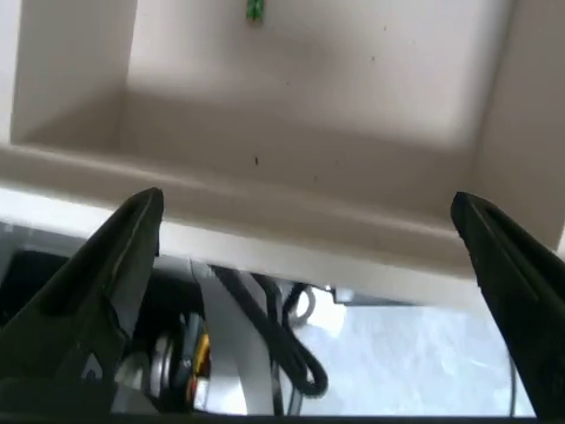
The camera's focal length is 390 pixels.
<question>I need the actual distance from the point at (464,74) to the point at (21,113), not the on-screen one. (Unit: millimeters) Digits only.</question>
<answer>349</answer>
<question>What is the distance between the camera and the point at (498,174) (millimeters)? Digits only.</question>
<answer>303</answer>
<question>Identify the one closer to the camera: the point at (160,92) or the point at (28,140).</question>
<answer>point at (28,140)</answer>
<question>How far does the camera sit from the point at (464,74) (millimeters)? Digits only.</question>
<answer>347</answer>
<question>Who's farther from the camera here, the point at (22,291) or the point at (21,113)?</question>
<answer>point at (22,291)</answer>
